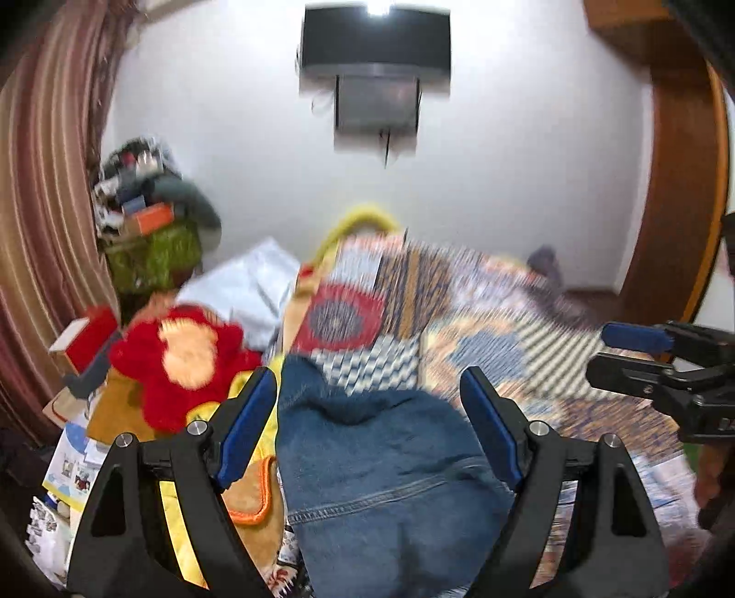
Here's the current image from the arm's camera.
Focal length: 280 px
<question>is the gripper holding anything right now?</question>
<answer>No, the jaws are open and don't appear to be gripping anything.</answer>
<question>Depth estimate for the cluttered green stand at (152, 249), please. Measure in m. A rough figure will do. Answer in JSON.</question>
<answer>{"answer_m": 1.05}</answer>
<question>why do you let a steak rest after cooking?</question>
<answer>Resting lets the juices settle back through the meat so less runs out when you cut it.</answer>
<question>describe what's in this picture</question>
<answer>A cluttered bedroom seen past a gripper's jaws, with fabric items and a fuzzy toy on and around a bed, and a screen mounted on the far wall.</answer>
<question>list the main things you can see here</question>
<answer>Gripper jaws, denim garment, red plush toy, patchwork bedspread, wall-mounted TV, striped curtain, boxes, papers</answer>
